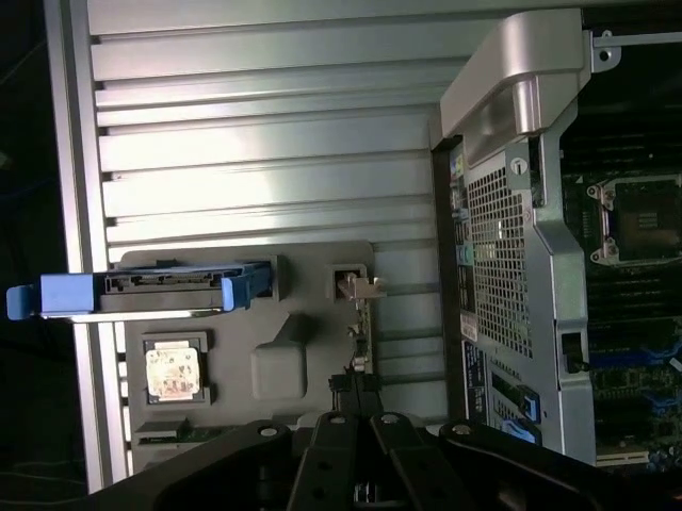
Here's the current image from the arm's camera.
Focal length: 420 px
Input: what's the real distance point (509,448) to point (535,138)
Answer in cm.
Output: That's roughly 17.4 cm.
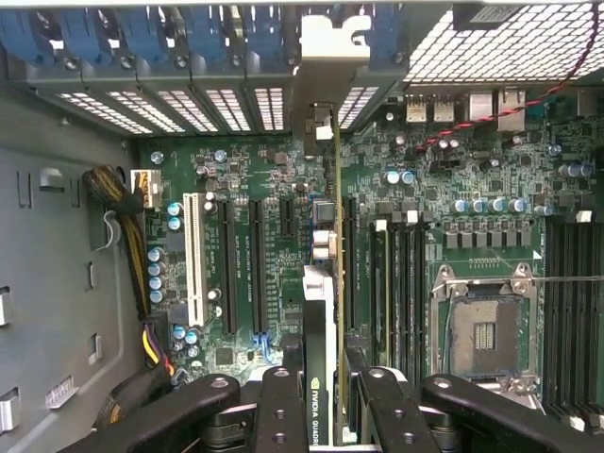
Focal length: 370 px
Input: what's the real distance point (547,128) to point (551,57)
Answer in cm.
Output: That's roughly 9.1 cm.
